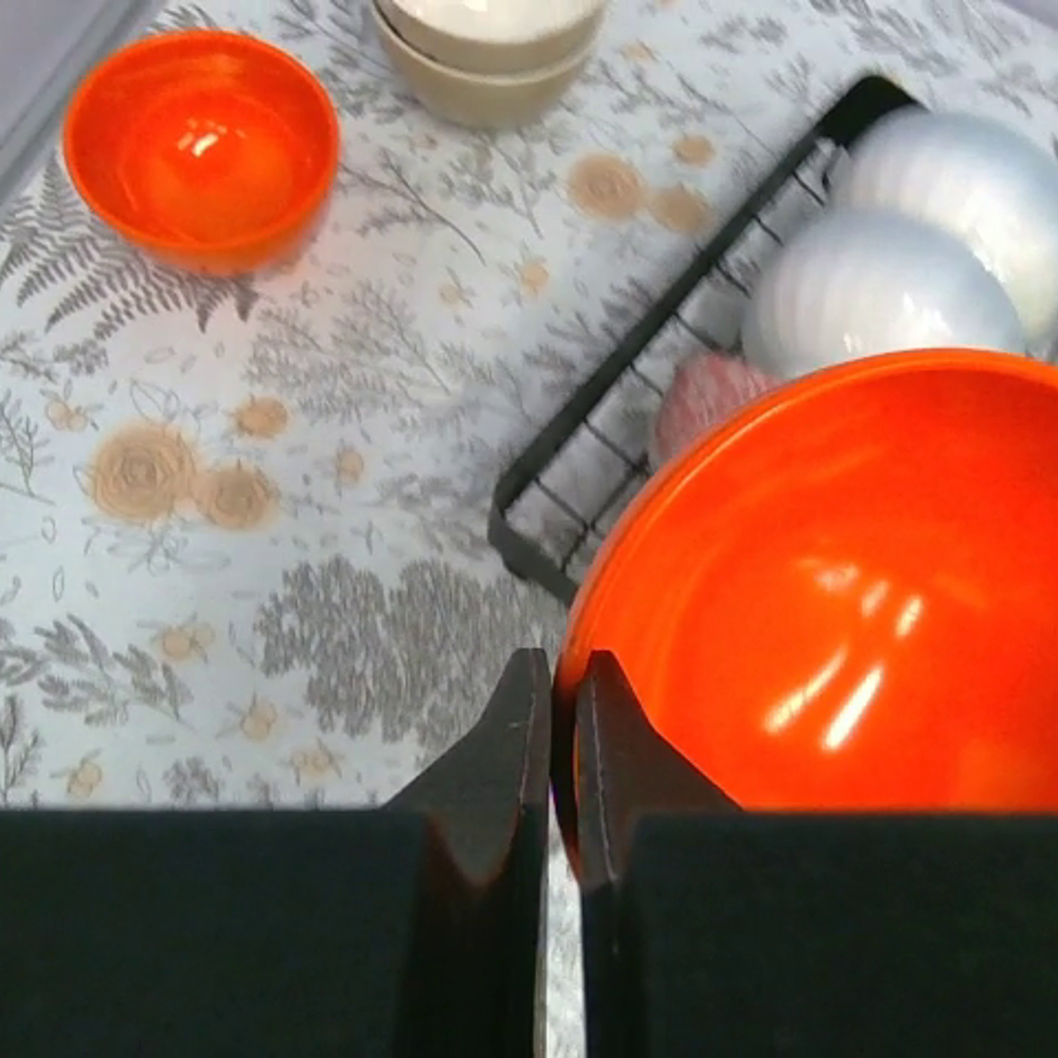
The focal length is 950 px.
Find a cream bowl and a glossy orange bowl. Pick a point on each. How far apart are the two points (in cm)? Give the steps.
Cream bowl: pixel (873, 287), depth ≈ 35.1 cm
Glossy orange bowl: pixel (904, 605), depth ≈ 17.4 cm
Difference in the image plane ≈ 11.6 cm
Depth difference = 35.1 − 17.4 = 17.7 cm
Distance = √(difference in the image plane² + depth difference²) = √(11.6² + 17.7²) = 21.2 cm
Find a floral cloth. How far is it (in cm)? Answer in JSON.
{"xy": [120, 583], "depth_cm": 39.6}
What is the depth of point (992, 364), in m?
0.134
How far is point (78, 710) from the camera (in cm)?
37.9
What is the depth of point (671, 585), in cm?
15.6
